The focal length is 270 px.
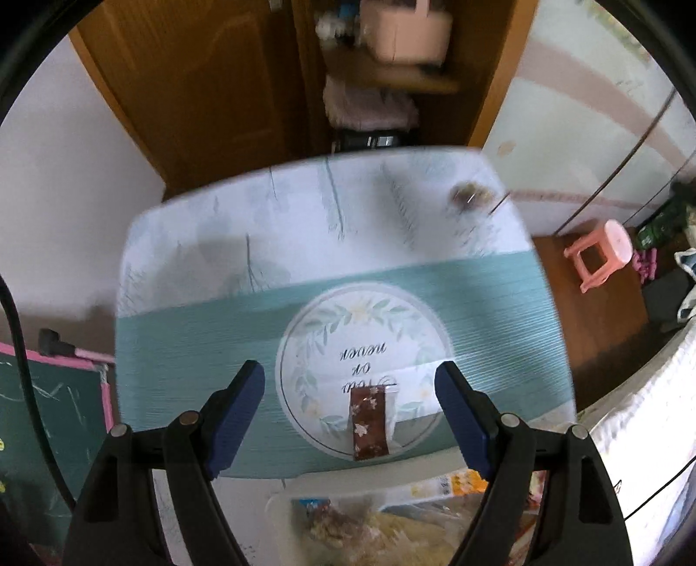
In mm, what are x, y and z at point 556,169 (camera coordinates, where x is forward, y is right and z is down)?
(592, 681, -407)

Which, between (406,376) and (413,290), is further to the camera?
(413,290)

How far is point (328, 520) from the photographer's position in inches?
8.16

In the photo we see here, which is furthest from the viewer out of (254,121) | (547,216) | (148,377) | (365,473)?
(254,121)

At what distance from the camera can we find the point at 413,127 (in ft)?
2.387

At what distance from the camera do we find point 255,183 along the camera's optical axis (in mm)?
372

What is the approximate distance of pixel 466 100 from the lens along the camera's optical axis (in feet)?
1.426

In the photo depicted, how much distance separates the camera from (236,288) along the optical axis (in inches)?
12.58

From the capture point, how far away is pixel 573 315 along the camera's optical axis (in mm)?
950

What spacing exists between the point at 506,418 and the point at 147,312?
16.60 inches

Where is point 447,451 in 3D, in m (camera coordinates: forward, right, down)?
(0.243, 0.111, 0.171)

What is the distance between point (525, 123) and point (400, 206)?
47.4cm

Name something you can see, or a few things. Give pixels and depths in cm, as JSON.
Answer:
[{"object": "white paper strip", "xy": [417, 383], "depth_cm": 27.9}, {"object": "table", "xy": [182, 348], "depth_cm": 29.8}]

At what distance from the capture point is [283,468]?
0.830 ft

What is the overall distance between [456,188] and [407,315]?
0.217 metres

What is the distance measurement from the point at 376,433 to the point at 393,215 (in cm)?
27.0

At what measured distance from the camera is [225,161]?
115.4 cm
